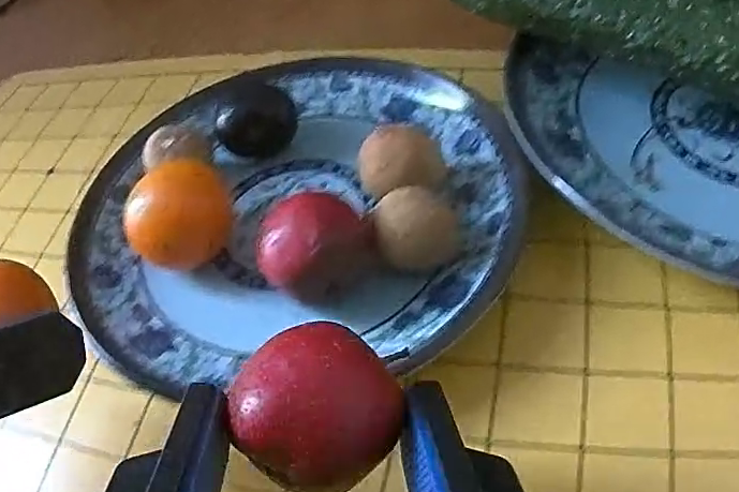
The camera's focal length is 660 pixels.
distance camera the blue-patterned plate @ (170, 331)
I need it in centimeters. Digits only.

19

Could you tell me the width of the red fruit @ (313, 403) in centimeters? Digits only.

3

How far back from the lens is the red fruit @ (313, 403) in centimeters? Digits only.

11

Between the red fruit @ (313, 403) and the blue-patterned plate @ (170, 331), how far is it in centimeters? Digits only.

10

